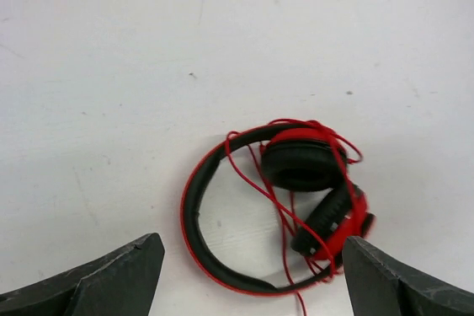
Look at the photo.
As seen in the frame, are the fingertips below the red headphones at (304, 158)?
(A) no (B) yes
(B) yes
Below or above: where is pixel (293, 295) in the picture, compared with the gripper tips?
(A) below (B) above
(A) below
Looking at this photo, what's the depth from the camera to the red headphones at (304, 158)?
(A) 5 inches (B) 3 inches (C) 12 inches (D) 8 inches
(C) 12 inches
